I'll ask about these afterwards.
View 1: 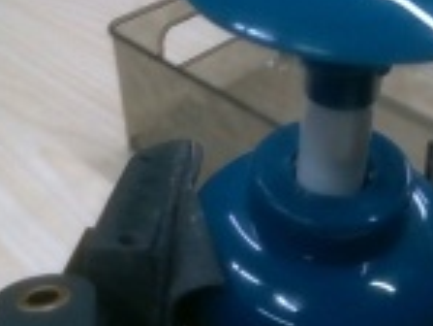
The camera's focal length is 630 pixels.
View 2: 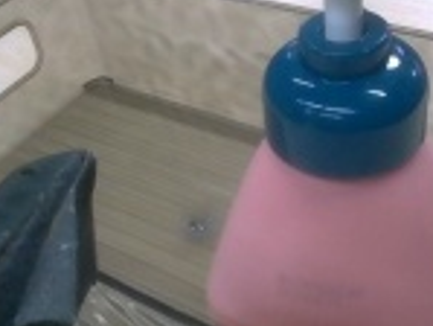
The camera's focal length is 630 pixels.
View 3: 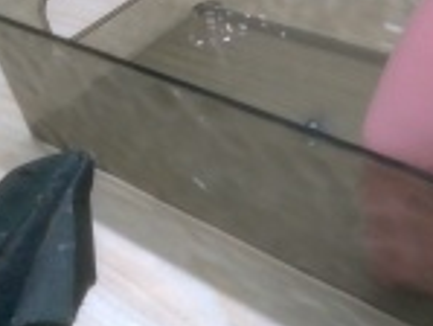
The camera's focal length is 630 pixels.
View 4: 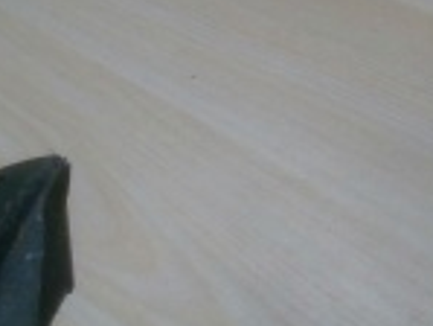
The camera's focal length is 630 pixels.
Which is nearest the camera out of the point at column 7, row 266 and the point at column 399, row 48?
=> The point at column 7, row 266 is closer to the camera.
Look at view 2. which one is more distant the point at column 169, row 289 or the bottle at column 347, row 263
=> That would be the point at column 169, row 289.
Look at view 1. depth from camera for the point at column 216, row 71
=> I'd say 39.1 cm.
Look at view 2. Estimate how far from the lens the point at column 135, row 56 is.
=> Close to 36.0 cm.
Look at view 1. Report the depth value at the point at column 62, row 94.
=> Looks like 40.3 cm.
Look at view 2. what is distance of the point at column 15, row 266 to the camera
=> 7.4 cm or so.
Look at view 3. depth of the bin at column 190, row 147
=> Close to 23.6 cm.
